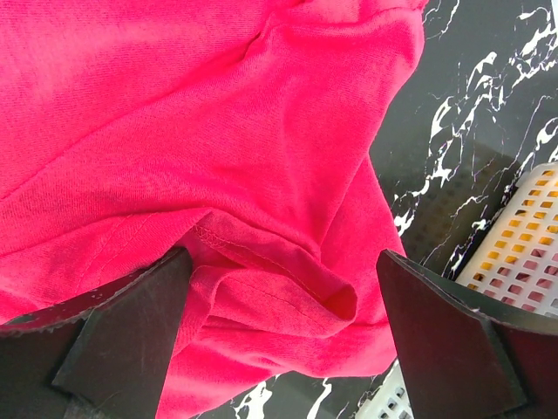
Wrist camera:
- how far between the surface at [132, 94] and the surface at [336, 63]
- Approx. 0.084 metres
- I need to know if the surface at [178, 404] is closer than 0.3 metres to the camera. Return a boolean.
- True
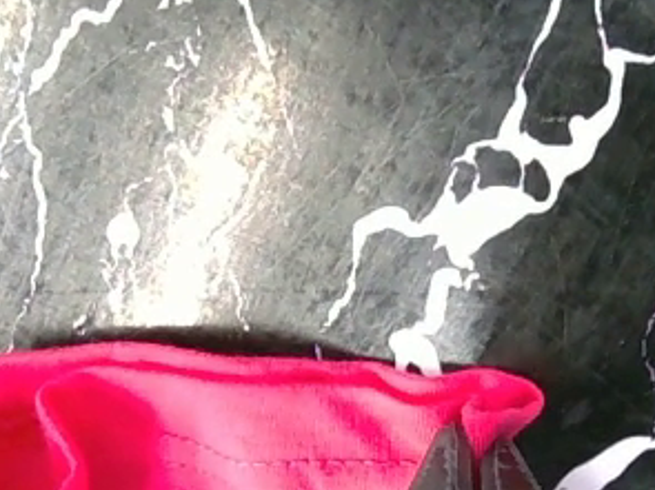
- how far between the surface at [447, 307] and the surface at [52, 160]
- Approx. 0.075 metres
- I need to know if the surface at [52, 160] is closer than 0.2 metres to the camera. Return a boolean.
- True
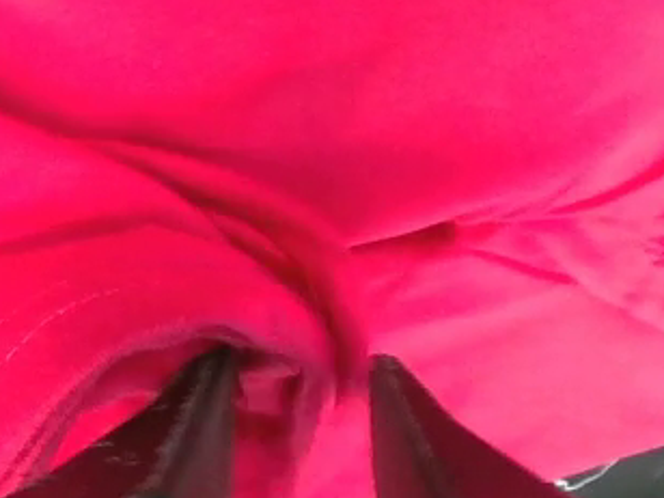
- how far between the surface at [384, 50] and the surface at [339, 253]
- Approx. 0.042 metres
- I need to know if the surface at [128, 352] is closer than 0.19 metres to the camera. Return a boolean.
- True
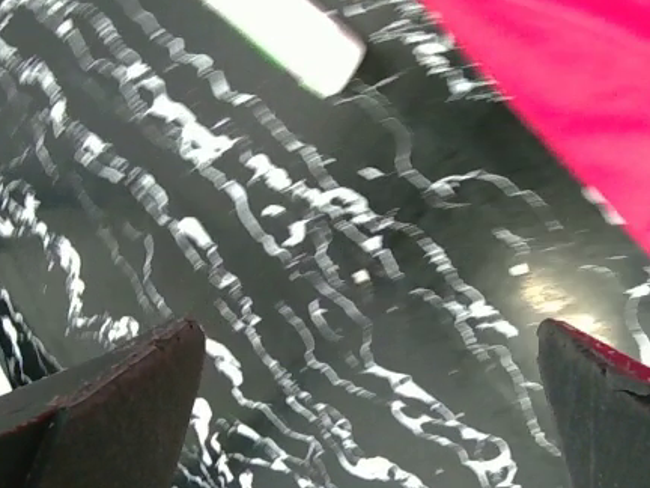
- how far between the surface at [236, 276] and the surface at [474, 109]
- Approx. 0.183 metres
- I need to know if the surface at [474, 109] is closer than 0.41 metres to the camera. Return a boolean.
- True
